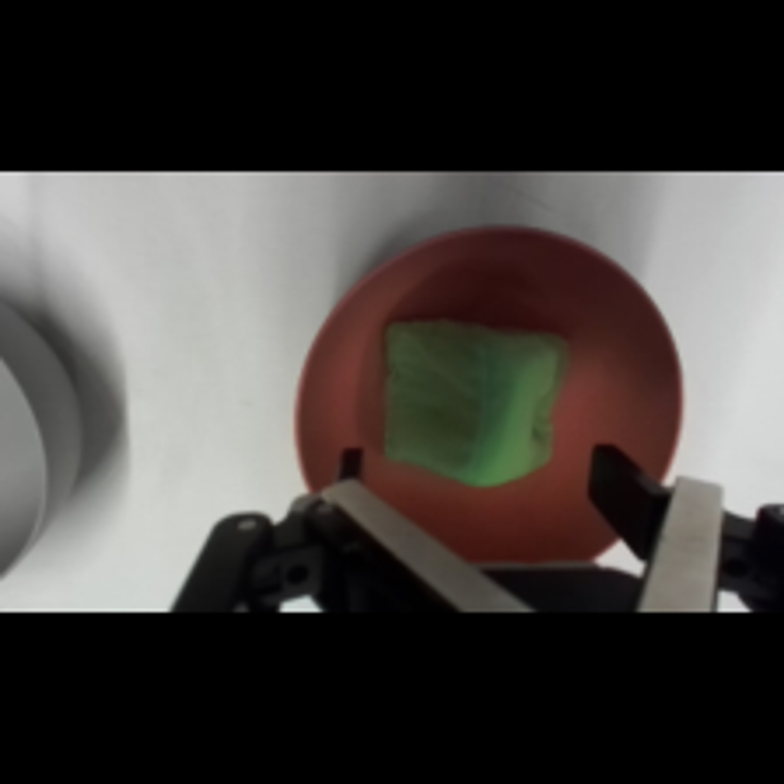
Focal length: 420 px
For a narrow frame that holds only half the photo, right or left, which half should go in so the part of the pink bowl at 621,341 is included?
right

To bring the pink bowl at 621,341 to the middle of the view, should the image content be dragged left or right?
left

